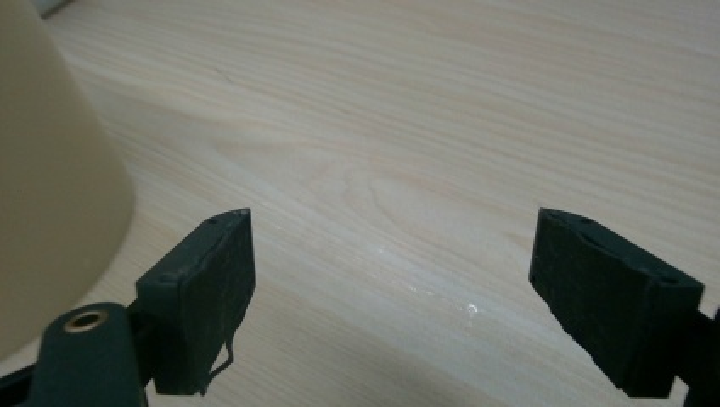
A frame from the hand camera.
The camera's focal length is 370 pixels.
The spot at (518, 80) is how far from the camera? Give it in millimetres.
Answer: 243
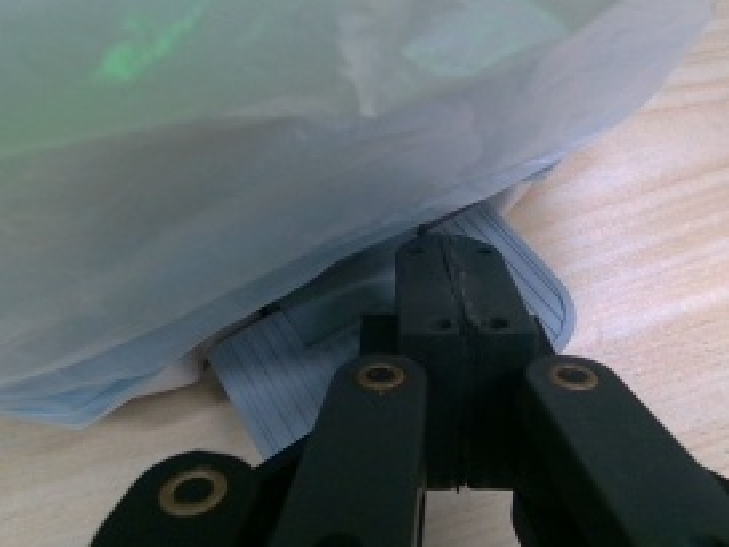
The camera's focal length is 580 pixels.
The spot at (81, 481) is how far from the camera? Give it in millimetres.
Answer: 113
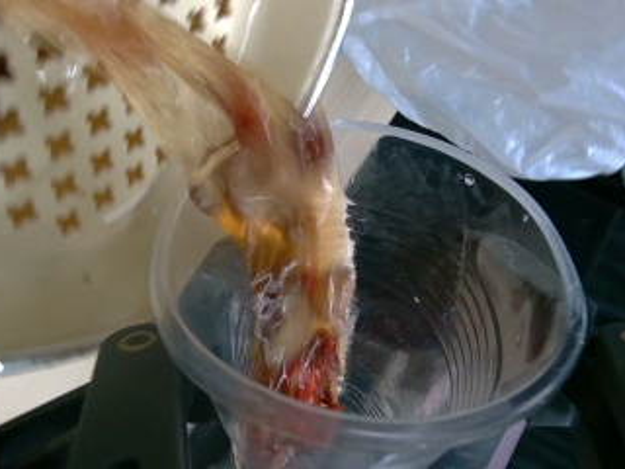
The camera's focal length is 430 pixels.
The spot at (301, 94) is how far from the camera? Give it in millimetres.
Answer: 138
